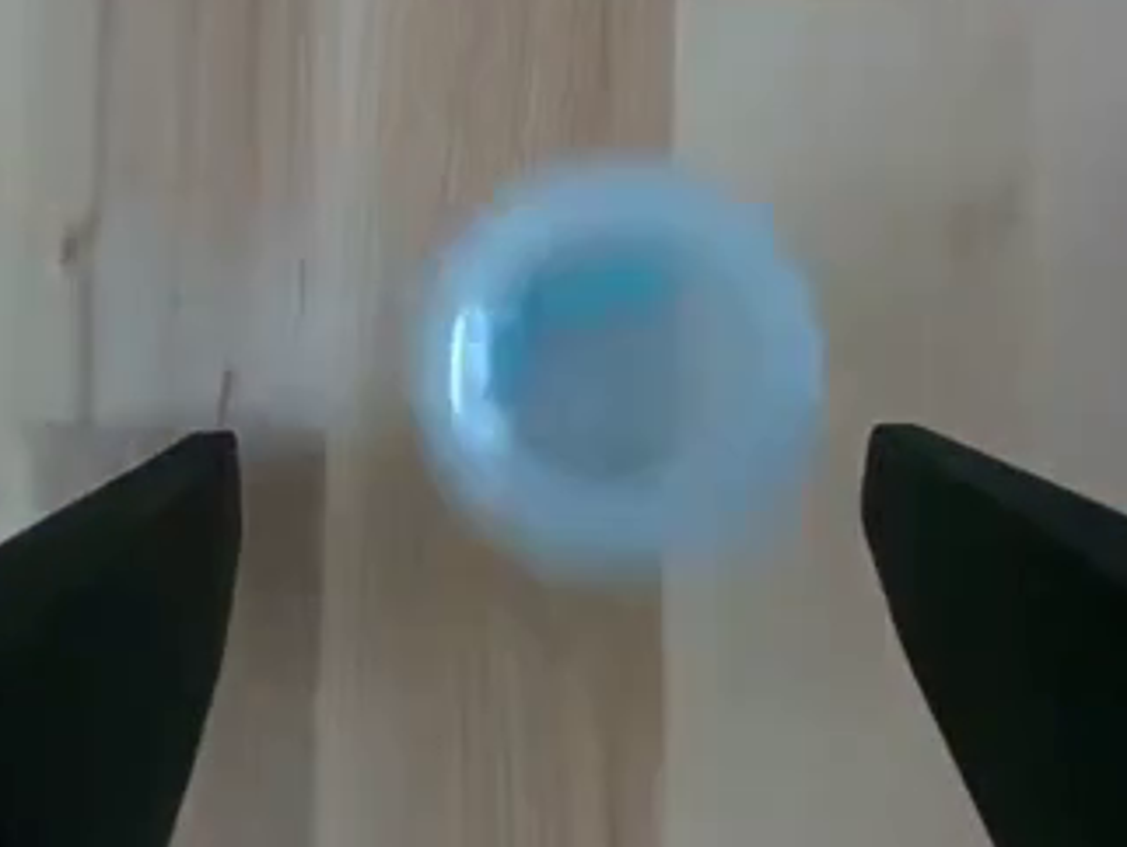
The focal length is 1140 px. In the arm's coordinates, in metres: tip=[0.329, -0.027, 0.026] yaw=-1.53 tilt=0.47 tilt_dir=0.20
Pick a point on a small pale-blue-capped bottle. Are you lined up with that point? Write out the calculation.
Small pale-blue-capped bottle: at (621, 358)
Where the gripper would land: (551, 467)
Error right in the picture ≈ 0.010 m
Error up in the picture ≈ 0.014 m
Picture right, in the arm's axes = (cos(yaw), sin(yaw)) = (cos(-1.53), sin(-1.53)) = (0.041, -0.999)
Picture up, in the arm's axes = (-sin(yaw), cos(yaw)) = (0.999, 0.041)
Move = error right × picture right + error up × picture up = 0.010 × (0.041, -0.999) + 0.014 × (0.999, 0.041) = (0.014, -0.009) m
New position = tip + move = (0.329, -0.027) + (0.014, -0.009) = (0.343, -0.036) m
Length of the move = √(0.014² + (-0.009)²) = 0.017 m
Lined up (within 0.02 m)? 0.017 < 0.02, so yes
